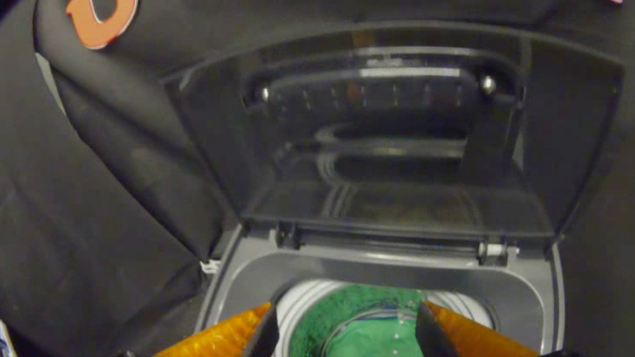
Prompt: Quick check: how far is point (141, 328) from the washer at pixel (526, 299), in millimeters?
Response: 751 mm

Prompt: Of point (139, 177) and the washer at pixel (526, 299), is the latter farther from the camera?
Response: no

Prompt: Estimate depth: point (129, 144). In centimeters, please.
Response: 53.7 cm

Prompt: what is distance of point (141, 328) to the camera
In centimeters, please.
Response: 49.0 cm

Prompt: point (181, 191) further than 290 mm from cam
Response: yes

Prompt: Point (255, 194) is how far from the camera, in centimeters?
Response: 31.9 cm

